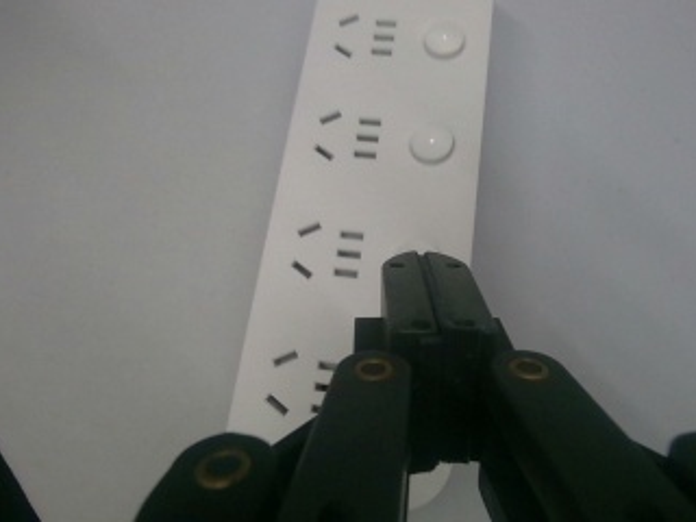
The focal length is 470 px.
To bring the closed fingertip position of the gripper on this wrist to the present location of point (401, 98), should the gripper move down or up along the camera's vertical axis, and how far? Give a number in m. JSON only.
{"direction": "up", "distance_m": 0.065}

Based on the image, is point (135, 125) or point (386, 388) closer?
point (386, 388)

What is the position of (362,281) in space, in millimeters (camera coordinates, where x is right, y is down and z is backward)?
(5, 6, -148)

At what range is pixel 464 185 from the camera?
0.153 meters

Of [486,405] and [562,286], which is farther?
[562,286]

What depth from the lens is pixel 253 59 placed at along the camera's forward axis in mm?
215

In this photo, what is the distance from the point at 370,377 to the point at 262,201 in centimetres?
13.5

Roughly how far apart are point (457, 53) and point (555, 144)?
56 millimetres

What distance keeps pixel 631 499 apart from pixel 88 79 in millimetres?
254

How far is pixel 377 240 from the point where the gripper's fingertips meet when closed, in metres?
0.042

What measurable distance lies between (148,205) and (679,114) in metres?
0.221

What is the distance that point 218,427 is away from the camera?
6.75 inches

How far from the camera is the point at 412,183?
15.5 cm

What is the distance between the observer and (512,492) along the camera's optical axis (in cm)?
6.4

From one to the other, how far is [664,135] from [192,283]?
0.197 metres

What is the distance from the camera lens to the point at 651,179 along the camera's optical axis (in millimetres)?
179

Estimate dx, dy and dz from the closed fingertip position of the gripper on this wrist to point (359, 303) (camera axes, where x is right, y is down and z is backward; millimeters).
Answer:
(-10, 5, -34)

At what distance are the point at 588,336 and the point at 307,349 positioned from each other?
101 millimetres

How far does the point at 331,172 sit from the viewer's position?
0.524 ft

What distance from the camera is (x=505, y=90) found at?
197mm

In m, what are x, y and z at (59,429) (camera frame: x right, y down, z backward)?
(-0.106, 0.062, -0.177)

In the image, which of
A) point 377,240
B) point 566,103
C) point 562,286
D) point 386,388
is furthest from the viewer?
point 566,103

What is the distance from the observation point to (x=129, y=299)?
7.43 inches

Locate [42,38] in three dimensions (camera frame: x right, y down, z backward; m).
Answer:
(-0.146, -0.107, -0.231)

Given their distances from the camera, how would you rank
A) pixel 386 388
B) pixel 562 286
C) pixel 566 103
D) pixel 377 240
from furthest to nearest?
pixel 566 103 → pixel 562 286 → pixel 377 240 → pixel 386 388

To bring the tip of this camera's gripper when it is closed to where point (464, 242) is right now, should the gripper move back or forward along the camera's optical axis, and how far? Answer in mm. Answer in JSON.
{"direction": "forward", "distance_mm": 35}

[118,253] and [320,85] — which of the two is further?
[118,253]
